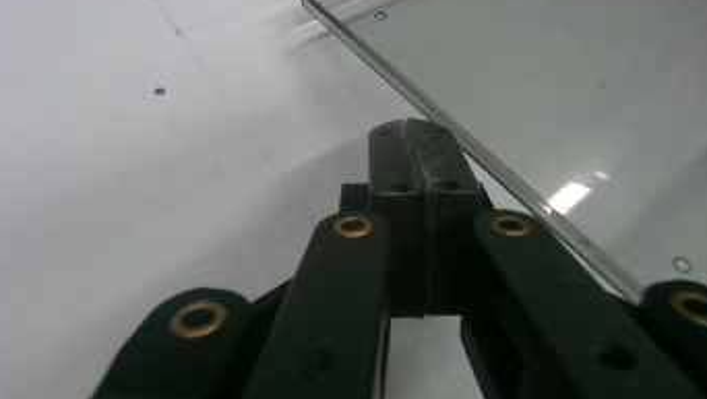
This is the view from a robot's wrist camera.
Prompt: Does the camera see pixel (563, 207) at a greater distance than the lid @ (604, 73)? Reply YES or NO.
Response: NO.

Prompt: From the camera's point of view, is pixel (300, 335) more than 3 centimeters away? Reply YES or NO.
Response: YES.

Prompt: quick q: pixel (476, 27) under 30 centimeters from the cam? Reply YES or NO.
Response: YES.

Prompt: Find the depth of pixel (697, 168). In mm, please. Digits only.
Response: 138

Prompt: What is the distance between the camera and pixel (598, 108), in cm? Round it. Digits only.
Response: 14

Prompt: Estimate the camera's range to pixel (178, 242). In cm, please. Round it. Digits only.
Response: 10

